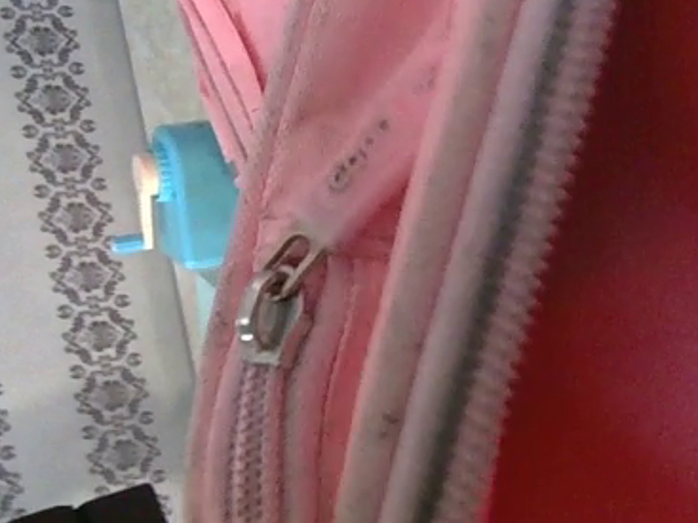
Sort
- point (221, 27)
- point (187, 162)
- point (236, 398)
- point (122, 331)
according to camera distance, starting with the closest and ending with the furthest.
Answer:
point (236, 398) < point (221, 27) < point (187, 162) < point (122, 331)

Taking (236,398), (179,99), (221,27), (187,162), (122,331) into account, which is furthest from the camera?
(122,331)

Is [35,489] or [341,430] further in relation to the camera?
[35,489]

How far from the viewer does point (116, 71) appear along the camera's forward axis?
761 millimetres

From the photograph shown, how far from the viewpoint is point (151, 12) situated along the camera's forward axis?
62.1 cm

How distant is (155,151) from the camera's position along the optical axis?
17.09 inches

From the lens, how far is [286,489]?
3.49 inches

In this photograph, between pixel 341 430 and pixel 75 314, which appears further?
pixel 75 314

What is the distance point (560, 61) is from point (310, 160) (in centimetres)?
3.7

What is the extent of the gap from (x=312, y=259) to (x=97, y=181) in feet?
2.283

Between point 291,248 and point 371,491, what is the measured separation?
3.5 centimetres

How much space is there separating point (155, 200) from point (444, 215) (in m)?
0.396

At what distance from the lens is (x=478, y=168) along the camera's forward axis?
0.074 meters

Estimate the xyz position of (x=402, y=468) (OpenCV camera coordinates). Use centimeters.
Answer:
(0.5, 2.0, 7.1)

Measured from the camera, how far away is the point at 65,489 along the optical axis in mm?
690

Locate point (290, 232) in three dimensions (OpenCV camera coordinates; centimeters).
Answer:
(-0.8, -0.4, 9.7)

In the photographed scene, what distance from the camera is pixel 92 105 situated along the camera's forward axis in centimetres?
74.5

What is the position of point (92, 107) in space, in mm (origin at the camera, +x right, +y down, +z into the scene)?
(-262, -157, 744)

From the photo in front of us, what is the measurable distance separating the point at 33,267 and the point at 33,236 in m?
0.030

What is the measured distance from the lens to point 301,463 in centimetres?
8.9

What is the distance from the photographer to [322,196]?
0.099m

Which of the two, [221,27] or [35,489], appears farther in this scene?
[35,489]
